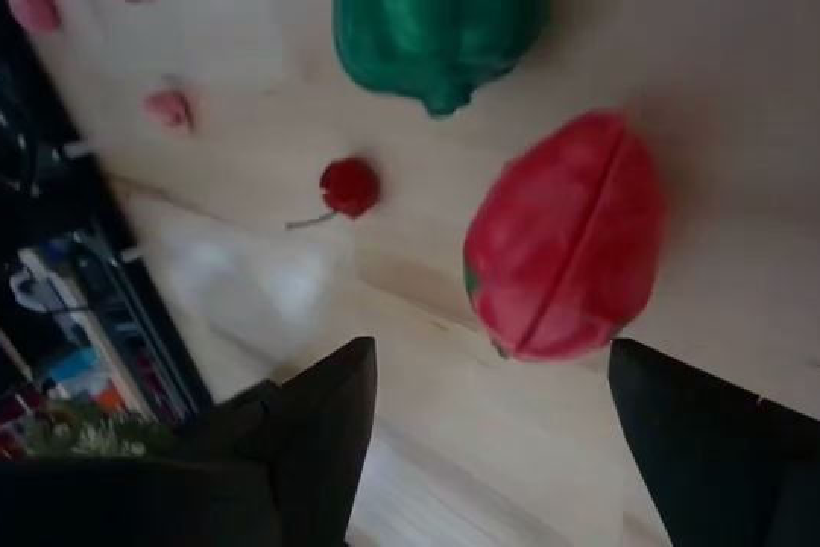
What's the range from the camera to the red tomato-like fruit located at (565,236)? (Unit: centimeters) Along the camera's viewing axis, the red tomato-like fruit located at (565,236) is 10.3 cm out.
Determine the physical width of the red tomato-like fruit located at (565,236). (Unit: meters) The red tomato-like fruit located at (565,236) is roughly 0.051 m across.
